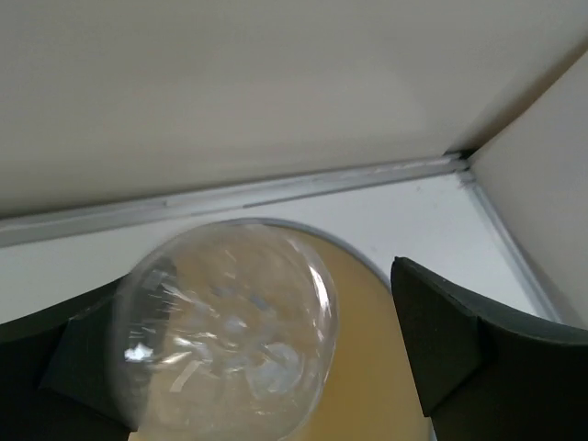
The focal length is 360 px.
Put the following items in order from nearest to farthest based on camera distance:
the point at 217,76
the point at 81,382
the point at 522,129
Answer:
the point at 81,382
the point at 217,76
the point at 522,129

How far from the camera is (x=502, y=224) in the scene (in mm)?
714

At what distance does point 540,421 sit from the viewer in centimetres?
6.5

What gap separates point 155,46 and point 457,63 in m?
0.410

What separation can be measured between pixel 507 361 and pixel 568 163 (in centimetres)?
71.6

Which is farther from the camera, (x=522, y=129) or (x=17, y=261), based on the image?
(x=522, y=129)

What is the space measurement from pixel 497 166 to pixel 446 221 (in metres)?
0.191

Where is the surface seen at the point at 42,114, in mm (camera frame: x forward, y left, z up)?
(359, 257, 112)

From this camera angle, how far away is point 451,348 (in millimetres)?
95

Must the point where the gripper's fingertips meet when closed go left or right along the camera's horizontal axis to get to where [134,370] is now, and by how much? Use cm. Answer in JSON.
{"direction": "left", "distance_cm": 4.5}

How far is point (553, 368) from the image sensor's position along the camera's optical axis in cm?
5.7

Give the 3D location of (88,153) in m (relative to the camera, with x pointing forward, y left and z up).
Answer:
(0.428, 0.250, 0.086)

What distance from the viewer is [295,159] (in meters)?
0.592

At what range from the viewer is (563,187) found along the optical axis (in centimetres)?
63.3

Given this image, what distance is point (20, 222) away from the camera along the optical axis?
0.475 meters

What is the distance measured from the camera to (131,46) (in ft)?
1.077

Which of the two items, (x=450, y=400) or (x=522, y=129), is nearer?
(x=450, y=400)

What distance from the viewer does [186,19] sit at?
0.324m

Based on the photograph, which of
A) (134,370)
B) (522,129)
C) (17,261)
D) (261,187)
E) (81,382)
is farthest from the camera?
(522,129)

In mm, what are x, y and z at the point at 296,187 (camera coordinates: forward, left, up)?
(621, 1, 65)

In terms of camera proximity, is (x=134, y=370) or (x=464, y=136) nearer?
(x=134, y=370)

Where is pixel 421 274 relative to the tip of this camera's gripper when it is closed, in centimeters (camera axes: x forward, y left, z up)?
(-3.0, -4.7, 0.0)

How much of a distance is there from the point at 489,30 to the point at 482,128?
28.6 centimetres

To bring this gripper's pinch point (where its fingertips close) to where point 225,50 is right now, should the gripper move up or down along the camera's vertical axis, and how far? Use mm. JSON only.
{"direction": "up", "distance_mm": 195}

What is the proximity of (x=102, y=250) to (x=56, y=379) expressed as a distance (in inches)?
18.05

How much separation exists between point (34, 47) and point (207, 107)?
0.171 metres

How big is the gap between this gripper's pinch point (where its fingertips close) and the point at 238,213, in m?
0.423
